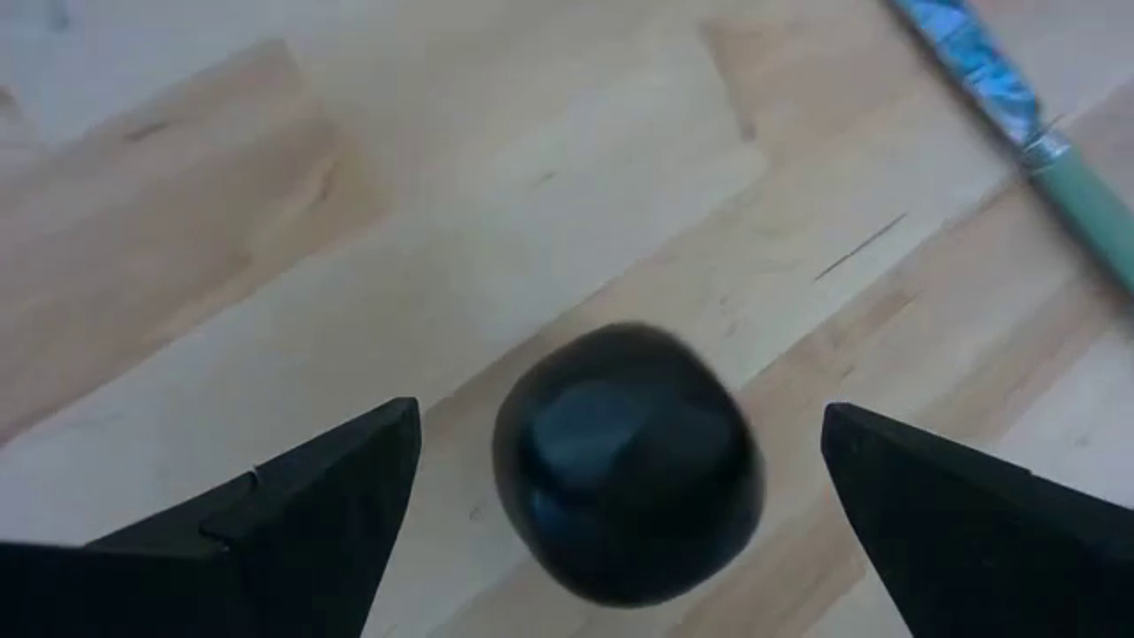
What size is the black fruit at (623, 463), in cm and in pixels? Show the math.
True span ≈ 5.2 cm
Endpoints: (551, 355), (701, 579)
Span in pixels = √((701 − 551)² + (579 − 355)²) = 270 px
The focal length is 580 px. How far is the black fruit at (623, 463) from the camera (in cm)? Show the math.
Distance = focal length × true span ÷ span in pixels = 580 × 5.2 ÷ 270 = 11.2 cm
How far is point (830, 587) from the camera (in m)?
0.176
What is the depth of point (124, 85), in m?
0.115
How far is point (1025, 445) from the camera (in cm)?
19.5
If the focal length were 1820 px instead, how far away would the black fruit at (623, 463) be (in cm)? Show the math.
Distance = focal length × true span ÷ span in pixels = 1820 × 5.2 ÷ 270 = 35.1 cm
